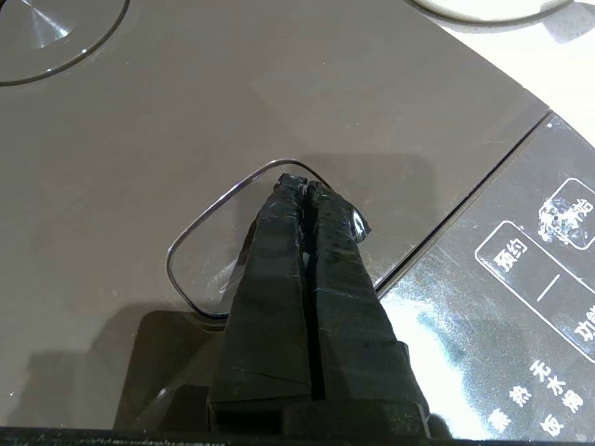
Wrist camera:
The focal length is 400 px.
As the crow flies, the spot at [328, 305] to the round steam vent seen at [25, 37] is 17.1 centimeters.
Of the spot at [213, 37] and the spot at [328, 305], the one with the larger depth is the spot at [213, 37].
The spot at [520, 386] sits 12.1 centimeters from the camera.
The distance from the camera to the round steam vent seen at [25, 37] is 16.0 centimeters.
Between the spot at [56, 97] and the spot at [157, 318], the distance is 10.0 centimeters.
